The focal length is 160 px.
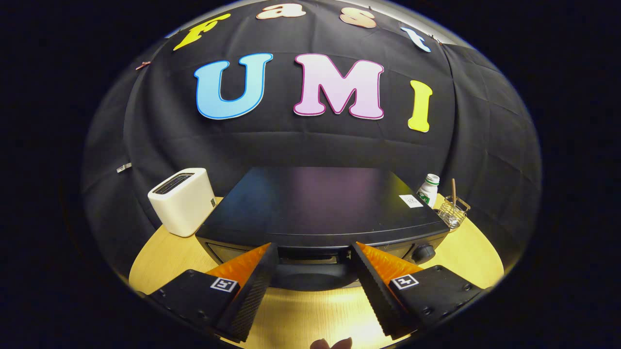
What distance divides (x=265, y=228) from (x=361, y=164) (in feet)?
1.858

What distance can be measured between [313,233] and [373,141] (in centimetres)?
57.0

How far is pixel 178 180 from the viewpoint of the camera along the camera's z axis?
336 mm

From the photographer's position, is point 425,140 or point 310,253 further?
point 425,140

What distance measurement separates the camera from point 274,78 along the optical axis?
0.445 meters

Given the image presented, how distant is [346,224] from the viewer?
0.533 ft

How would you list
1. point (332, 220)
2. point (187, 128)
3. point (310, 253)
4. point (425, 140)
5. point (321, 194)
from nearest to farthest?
point (310, 253)
point (332, 220)
point (321, 194)
point (187, 128)
point (425, 140)

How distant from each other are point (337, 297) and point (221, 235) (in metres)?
0.218

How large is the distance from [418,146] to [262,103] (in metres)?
0.719

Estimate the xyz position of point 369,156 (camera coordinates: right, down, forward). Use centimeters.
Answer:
(23.2, -11.6, 63.3)

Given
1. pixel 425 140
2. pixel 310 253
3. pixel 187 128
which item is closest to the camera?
pixel 310 253

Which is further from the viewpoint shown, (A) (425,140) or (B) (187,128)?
(A) (425,140)

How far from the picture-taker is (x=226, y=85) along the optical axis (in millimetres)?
420

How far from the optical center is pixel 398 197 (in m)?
0.214

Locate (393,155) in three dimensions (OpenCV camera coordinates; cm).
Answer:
(35.1, -13.1, 64.3)

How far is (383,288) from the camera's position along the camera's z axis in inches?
2.50

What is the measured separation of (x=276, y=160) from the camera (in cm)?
59.4

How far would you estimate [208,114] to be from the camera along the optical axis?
45.8cm

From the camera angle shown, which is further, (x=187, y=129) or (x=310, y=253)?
(x=187, y=129)

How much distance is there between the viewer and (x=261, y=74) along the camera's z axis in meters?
0.429

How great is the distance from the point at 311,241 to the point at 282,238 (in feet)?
0.093

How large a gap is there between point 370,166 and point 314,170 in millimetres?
434

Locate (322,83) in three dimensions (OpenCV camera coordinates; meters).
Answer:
(0.028, -0.410, 0.477)
